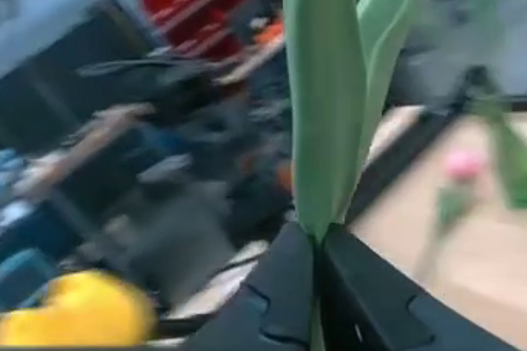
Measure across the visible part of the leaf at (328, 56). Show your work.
Actual size ≈ 1.5 cm
Edges: (288, 59), (362, 55)
Size in the image = √((362 - 288)² + (59 - 55)²) = 74 px
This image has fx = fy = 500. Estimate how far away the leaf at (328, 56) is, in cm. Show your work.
Depth = focal length × actual size / size in the image = 500 × 1.5 / 74 = 10.1 cm
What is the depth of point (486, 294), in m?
0.493
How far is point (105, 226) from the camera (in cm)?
289.8
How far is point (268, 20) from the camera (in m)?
3.749
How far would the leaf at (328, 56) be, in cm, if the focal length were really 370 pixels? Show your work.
Depth = focal length × actual size / size in the image = 370 × 1.5 / 74 = 7.5 cm
